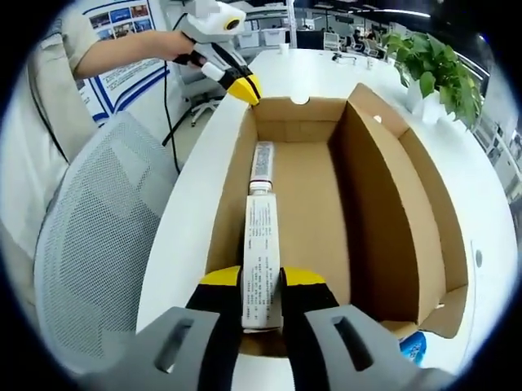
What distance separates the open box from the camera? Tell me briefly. The open box sits about 12 centimeters away.
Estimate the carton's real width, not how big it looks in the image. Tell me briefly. It's about 3 centimeters across.
